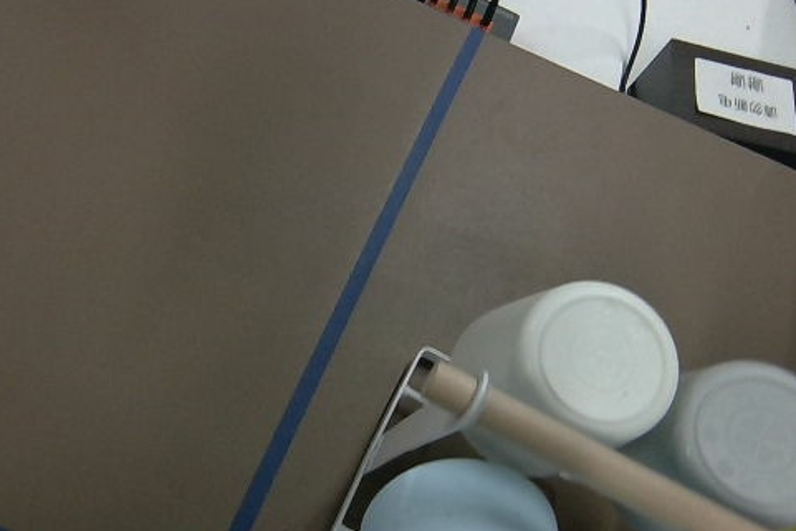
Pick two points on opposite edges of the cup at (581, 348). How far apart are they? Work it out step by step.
True size ≈ 7.2 cm
Edges: (498, 307), (673, 395)
Size in the image = √((673 − 498)² + (395 − 307)²) = 196 px
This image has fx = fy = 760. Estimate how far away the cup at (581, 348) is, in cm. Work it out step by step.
Depth = focal length × true size ÷ size in the image = 760 × 7.2 ÷ 196 = 27.9 cm
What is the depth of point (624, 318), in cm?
26.8
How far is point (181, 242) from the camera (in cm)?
42.4
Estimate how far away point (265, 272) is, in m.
0.425
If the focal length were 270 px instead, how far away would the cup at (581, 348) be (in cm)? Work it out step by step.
Depth = focal length × true size ÷ size in the image = 270 × 7.2 ÷ 196 = 9.9 cm
